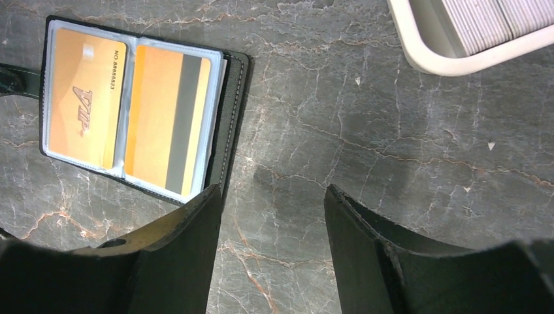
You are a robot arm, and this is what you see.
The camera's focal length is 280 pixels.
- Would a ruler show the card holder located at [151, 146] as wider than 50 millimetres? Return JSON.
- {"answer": true}
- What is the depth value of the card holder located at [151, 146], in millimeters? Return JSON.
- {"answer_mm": 182}
